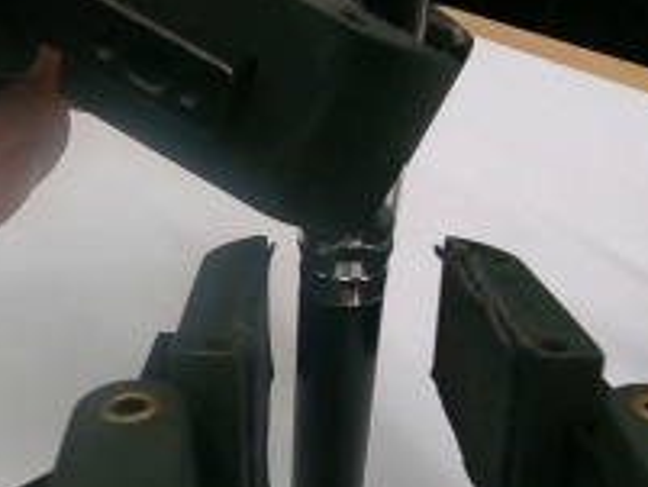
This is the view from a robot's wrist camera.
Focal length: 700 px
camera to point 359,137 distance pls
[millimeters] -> around 73 millimeters
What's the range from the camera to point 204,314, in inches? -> around 3.1 inches
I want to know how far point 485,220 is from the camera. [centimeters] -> around 30.9 centimeters
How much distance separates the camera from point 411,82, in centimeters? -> around 7.5 centimeters
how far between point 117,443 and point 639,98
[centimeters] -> around 43.2 centimeters
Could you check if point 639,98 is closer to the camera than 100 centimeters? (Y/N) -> Y
